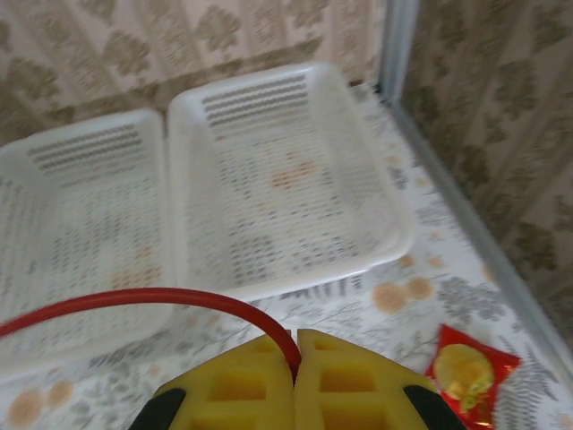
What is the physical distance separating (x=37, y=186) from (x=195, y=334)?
360 millimetres

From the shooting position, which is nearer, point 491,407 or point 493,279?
point 491,407

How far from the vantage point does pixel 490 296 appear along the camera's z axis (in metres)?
0.430

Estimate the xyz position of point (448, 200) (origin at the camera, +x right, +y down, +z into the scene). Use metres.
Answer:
(0.250, -0.023, 0.545)

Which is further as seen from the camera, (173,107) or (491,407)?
(173,107)

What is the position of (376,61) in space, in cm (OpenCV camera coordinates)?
(16.3, -28.6, 64.9)

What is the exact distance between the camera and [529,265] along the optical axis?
45.7cm

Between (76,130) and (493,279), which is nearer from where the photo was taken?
(493,279)

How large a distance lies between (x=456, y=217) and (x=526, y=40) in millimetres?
229

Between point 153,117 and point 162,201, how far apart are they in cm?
15.8

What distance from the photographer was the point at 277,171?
0.562 m

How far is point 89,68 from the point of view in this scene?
1.697ft

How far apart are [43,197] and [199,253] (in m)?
0.330

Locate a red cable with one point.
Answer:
(135, 298)

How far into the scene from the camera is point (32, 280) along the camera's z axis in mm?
493

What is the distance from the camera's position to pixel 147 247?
514 mm

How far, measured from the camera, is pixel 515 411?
36.5 cm

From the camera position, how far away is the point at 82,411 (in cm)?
41.1
